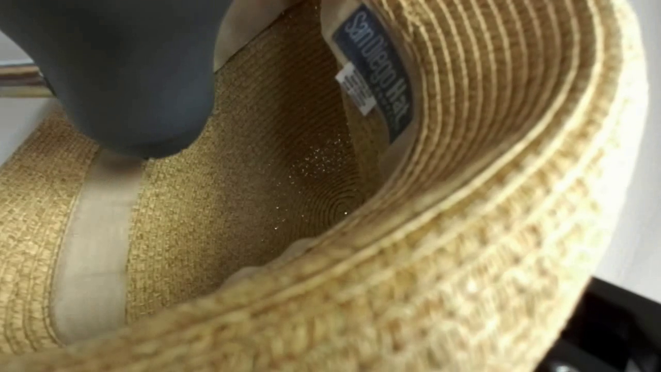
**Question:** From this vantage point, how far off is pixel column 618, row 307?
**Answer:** It's 96 millimetres away.

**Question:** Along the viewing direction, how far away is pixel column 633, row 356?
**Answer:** Close to 91 millimetres.

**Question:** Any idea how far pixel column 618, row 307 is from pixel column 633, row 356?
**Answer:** Just about 11 millimetres.

